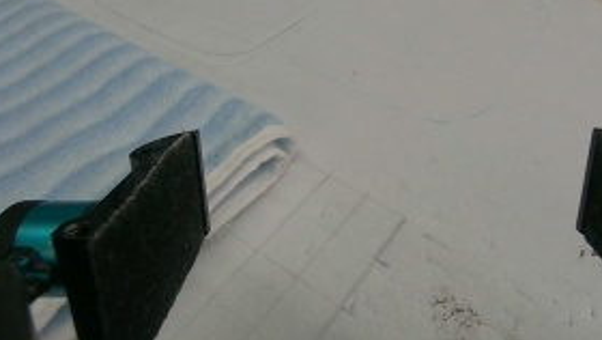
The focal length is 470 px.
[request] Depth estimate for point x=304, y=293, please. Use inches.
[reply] 6.8 inches.
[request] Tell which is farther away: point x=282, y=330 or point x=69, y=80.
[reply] Point x=69, y=80 lies farther out.
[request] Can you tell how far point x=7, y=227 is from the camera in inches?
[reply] Depth: 3.1 inches.
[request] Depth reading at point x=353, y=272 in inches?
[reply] Somewhere near 7.0 inches.
